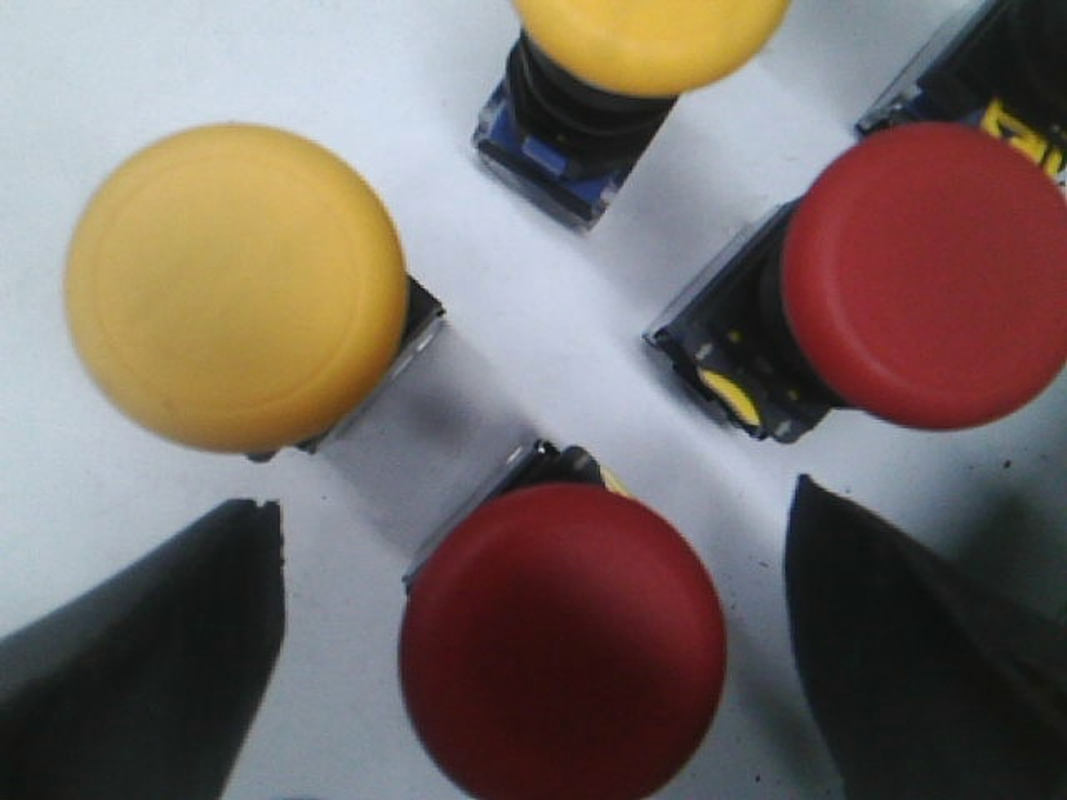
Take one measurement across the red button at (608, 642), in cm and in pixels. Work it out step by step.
Actual size ~ 3.8 cm
Opposite edges: (400, 642), (724, 642)
Apparent size = 724 - 400 = 324 px
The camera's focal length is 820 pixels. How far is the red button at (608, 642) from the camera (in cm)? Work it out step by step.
Depth = focal length * actual size / apparent size = 820 * 3.8 / 324 = 9.6 cm
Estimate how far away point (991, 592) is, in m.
0.08
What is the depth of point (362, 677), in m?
0.16
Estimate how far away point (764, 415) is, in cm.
13.5
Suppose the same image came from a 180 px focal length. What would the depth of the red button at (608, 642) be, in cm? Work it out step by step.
Depth = focal length * actual size / apparent size = 180 * 3.8 / 324 = 2.1 cm
